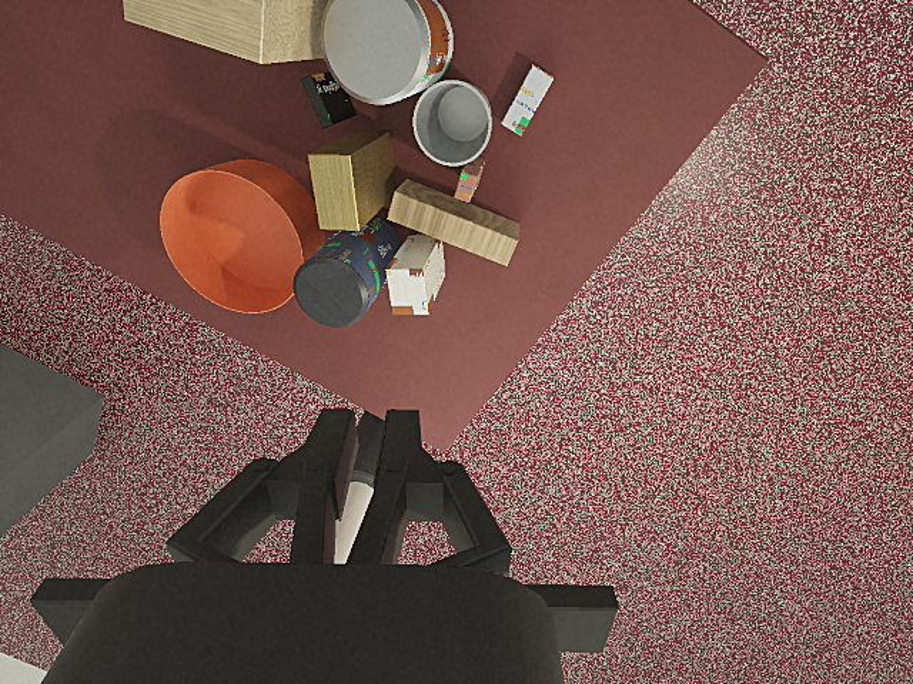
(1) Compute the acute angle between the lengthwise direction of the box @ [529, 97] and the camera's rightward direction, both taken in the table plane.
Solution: about 62 deg
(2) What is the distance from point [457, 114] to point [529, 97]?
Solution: about 6cm
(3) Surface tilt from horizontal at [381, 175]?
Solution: about 90 deg
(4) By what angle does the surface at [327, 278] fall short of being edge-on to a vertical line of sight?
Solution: about 90 deg
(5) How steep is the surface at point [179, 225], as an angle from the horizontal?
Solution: about 88 deg
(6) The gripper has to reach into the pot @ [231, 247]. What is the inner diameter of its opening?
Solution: about 14cm
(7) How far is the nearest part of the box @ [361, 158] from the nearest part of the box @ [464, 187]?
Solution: about 7cm
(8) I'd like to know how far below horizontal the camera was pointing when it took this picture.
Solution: about 58 deg
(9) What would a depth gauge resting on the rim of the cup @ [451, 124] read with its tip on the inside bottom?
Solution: about 6cm
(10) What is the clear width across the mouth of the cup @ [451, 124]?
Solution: about 6cm
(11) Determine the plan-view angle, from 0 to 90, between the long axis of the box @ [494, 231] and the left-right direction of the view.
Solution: about 19 deg
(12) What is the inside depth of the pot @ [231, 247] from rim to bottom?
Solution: about 5cm
